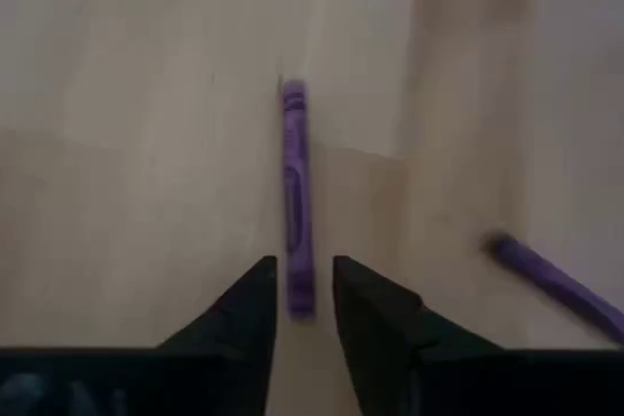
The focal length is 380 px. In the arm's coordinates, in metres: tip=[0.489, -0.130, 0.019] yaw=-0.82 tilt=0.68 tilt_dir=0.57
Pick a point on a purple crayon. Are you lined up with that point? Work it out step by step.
Purple crayon: pixel (299, 270)
Where the gripper would land, going straight down: (304, 282)
Offset right in the picture ≈ -0.002 m
Offset up in the picture ≈ 0.004 m
Picture right, in the arm's axes = (cos(yaw), sin(yaw)) = (cos(-0.82), sin(-0.82)) = (0.682, -0.731)
Picture up, in the arm's axes = (-sin(yaw), cos(yaw)) = (0.731, 0.682)
Move = offset right · picture right + offset up · picture up = -0.002 · (0.682, -0.731) + 0.004 · (0.731, 0.682) = (0.002, 0.004) m
Target = tip + move = (0.489, -0.130) + (0.002, 0.004) = (0.491, -0.126) m
Distance to move = √(0.002² + 0.004²) = 0.004 m
Lined up (within 0.02 m)? 0.004 < 0.02, so yes
